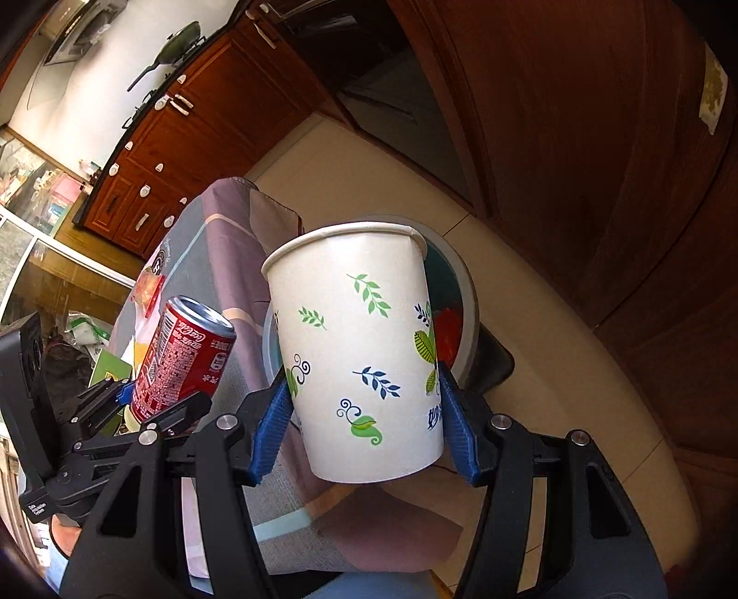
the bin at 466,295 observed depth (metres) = 0.221
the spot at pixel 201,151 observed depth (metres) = 1.088
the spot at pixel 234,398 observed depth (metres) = 0.232
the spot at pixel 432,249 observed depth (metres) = 0.270
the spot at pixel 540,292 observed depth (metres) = 0.566
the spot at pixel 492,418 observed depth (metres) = 0.073
